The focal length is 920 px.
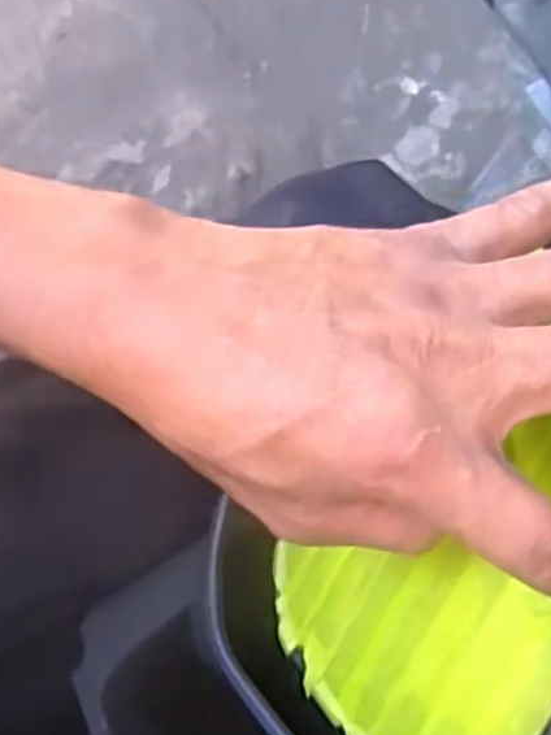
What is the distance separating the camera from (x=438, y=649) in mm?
284

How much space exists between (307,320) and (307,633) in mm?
137

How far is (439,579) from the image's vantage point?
29.1cm

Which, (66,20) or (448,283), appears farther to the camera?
(66,20)

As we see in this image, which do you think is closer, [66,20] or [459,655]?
[459,655]

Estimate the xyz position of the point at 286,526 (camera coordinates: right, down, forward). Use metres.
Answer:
(0.003, 0.044, 0.254)

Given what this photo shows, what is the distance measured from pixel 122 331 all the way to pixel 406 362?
0.251ft

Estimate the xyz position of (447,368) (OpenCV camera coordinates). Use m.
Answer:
(0.043, 0.000, 0.227)

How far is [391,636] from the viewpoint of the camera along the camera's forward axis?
0.300m

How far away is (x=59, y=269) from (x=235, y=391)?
0.059 meters

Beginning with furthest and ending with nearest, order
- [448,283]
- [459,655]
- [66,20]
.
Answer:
[66,20]
[459,655]
[448,283]

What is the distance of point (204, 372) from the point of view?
24.2 cm

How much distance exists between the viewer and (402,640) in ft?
0.973

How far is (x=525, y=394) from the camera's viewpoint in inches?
8.85

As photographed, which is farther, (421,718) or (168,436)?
(421,718)

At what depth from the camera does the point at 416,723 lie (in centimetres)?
28.4

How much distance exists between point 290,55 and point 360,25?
6.9cm

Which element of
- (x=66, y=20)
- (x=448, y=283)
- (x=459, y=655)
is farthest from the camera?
(x=66, y=20)

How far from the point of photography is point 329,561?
0.326 metres

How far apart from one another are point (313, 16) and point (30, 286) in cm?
68.5

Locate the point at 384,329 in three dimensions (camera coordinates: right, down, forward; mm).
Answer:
(28, -10, 233)

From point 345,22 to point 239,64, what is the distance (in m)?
0.106

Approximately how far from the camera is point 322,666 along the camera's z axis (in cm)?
31.6
